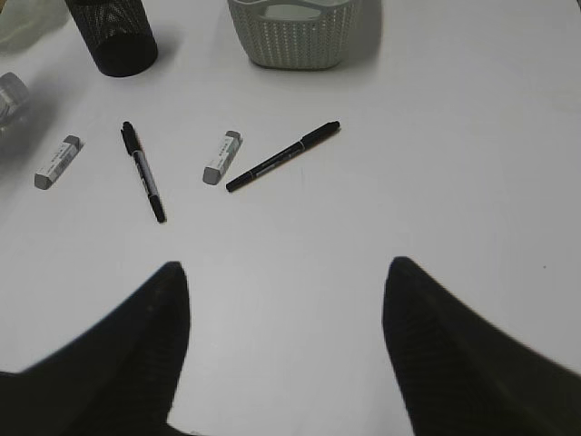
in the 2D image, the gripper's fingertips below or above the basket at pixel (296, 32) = below
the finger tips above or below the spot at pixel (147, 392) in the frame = above
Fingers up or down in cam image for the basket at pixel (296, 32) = up
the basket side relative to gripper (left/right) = right
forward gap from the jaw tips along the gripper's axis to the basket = 40 cm
